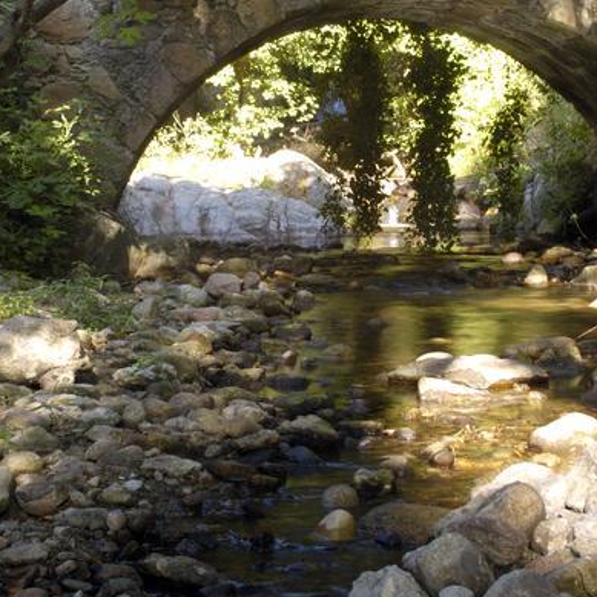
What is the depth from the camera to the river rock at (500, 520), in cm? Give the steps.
Edges: (533, 487), (483, 555)
Physical size parallel to the image plane ~ 23.1 cm
Size in the image = sqrt((533 - 483)**2 + (555 - 487)**2) = 84 px
Focal length ~ 1140 px
Depth = focal length * physical size / size in the image = 1140 * 23.1 / 84 = 313.5 cm
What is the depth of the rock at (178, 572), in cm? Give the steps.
Edges: (141, 567), (216, 577)
Physical size parallel to the image plane ~ 20.6 cm
Size in the image = sqrt((216 - 141)**2 + (577 - 567)**2) = 76 px
Depth = focal length * physical size / size in the image = 1140 * 20.6 / 76 = 309.0 cm
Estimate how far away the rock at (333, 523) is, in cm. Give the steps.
Edges: (317, 524), (355, 524)
Physical size parallel to the image plane ~ 11.5 cm
Size in the image = 355 - 317 = 38 px
Depth = focal length * physical size / size in the image = 1140 * 11.5 / 38 = 345.0 cm
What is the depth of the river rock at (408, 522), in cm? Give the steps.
Edges: (361, 519), (437, 530)
Physical size parallel to the image plane ~ 23.3 cm
Size in the image = sqrt((437 - 361)**2 + (530 - 519)**2) = 77 px
Depth = focal length * physical size / size in the image = 1140 * 23.3 / 77 = 345.0 cm
